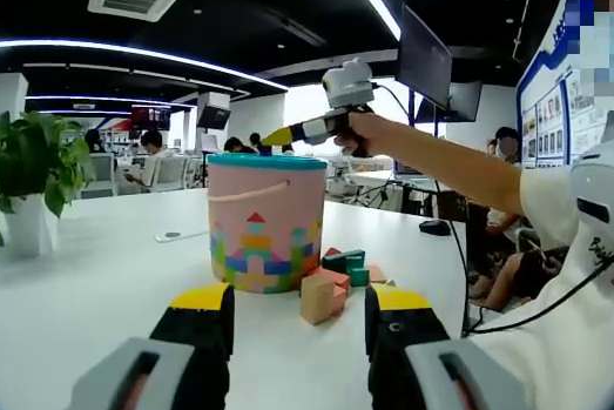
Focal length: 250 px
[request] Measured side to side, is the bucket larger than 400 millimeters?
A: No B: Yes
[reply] A
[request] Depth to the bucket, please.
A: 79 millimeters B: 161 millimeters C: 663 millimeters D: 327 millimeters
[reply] D
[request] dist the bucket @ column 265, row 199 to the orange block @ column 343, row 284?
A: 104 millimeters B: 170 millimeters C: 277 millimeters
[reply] B
